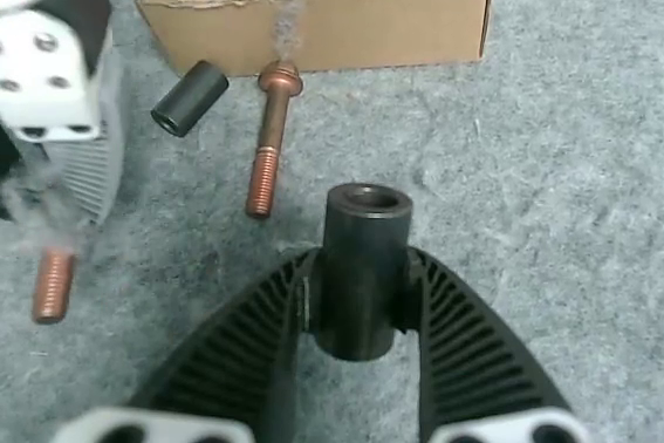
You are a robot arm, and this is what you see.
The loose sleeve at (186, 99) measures 2 centimetres across.
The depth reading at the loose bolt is 23 centimetres.
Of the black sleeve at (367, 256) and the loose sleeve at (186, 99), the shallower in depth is the black sleeve.
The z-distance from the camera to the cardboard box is 23 centimetres.
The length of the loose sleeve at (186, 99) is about 4 centimetres.
